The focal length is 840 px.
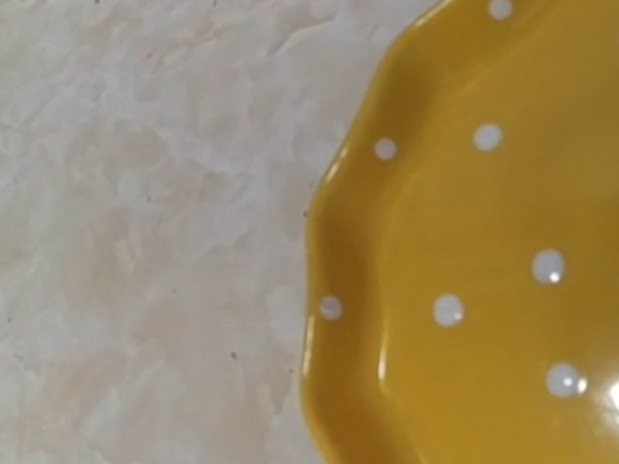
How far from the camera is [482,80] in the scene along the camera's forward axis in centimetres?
21.7

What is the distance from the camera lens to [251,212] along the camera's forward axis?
295mm

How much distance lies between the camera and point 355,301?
21.6 cm

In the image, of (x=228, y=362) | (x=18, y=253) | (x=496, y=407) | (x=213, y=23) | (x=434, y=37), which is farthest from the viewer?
(x=18, y=253)

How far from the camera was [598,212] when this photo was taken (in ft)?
0.63

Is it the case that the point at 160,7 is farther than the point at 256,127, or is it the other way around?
the point at 160,7

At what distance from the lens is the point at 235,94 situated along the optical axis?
0.31m

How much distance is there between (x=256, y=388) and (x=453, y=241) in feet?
0.33

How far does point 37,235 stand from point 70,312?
0.138 feet

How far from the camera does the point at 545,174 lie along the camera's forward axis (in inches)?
7.92

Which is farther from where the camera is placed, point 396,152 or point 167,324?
point 167,324

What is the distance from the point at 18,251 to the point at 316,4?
0.17m

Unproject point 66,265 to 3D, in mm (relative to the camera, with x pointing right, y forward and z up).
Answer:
(-99, 336, -14)

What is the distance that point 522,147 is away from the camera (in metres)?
0.21

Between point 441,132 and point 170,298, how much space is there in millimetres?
131

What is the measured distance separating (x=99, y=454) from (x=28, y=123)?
155mm

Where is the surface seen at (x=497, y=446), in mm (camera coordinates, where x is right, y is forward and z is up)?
(43, 191, -49)

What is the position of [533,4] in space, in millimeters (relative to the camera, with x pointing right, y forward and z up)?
(59, 211, 58)

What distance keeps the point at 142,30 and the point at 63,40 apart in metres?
0.05

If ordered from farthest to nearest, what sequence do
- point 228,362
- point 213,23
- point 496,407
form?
point 213,23 > point 228,362 > point 496,407

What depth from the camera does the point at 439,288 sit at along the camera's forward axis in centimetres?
20.9

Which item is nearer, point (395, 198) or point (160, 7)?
point (395, 198)

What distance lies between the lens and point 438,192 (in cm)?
21.6
